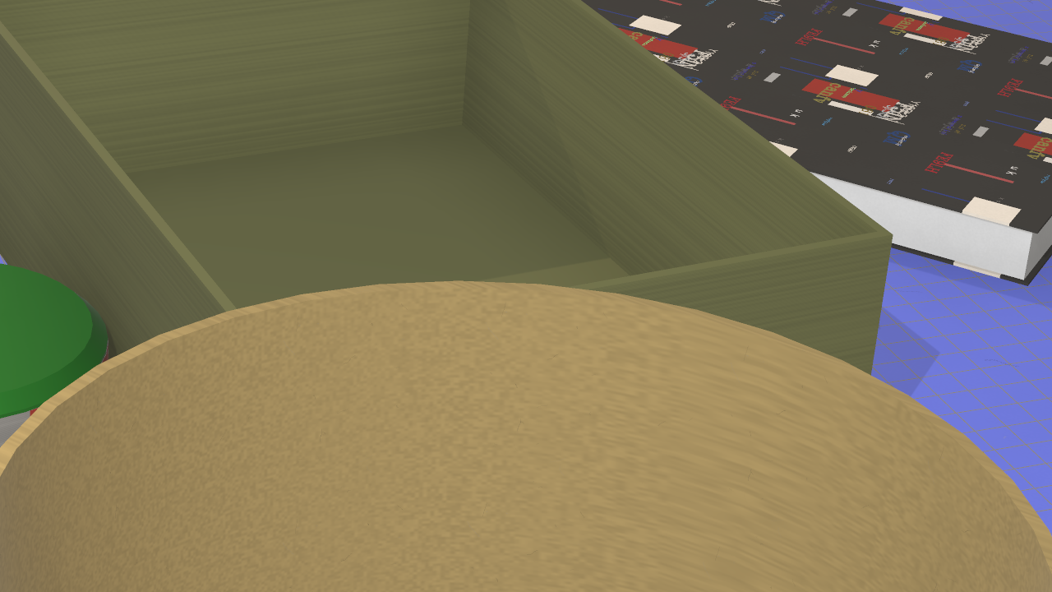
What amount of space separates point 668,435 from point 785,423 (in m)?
0.029

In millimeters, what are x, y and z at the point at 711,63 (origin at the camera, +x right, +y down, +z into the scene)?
(67, -84, 913)

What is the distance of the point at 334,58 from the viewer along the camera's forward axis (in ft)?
2.803

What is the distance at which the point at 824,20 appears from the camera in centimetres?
95.9

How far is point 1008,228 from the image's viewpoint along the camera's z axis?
81.5 centimetres

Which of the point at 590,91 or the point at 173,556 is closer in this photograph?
the point at 173,556

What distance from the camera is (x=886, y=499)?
1.714 feet

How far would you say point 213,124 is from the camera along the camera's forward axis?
0.844 m

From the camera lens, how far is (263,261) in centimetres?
78.9

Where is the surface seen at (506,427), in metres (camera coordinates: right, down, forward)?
(-0.004, 0.029, 0.559)

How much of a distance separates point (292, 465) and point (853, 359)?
7.68 inches

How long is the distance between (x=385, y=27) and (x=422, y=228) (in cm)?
8.2

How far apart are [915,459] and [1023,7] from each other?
1.856 ft

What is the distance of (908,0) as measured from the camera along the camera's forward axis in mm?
1040

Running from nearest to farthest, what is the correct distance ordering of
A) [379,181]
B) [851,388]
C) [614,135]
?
[851,388], [614,135], [379,181]

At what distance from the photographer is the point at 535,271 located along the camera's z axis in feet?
2.610

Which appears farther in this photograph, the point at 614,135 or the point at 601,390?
the point at 614,135

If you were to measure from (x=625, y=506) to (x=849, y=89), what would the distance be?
1.215 feet

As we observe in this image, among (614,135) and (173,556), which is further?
(614,135)

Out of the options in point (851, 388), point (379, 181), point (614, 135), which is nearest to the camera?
point (851, 388)

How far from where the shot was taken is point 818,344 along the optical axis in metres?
0.675

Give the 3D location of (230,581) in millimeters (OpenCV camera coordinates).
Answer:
(-65, 62, 552)

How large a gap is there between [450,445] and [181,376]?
7.0cm
